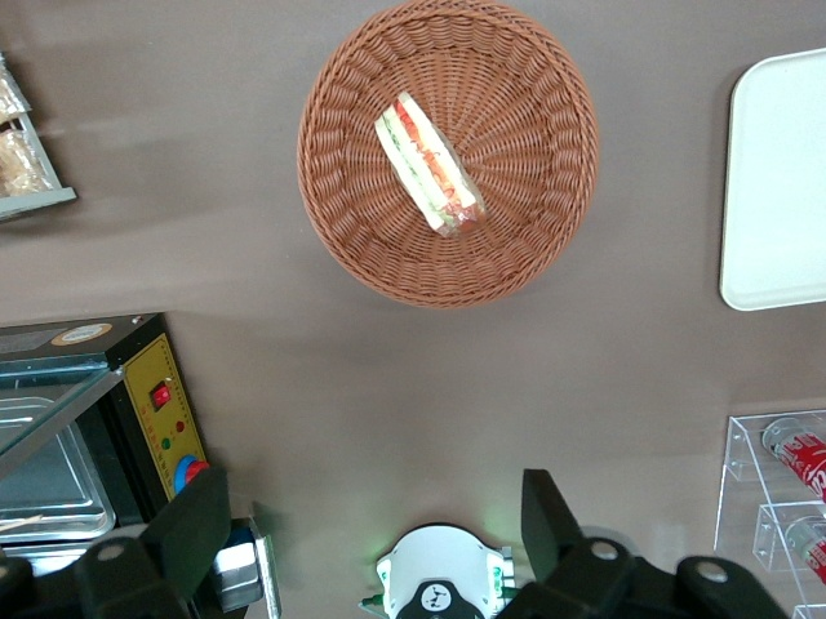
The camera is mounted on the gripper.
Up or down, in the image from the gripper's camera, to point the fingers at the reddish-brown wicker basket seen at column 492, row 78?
It has to go up to point at the reddish-brown wicker basket.
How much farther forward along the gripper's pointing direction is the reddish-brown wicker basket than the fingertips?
Approximately 37.6 cm.
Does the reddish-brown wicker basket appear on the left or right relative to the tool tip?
That's right.
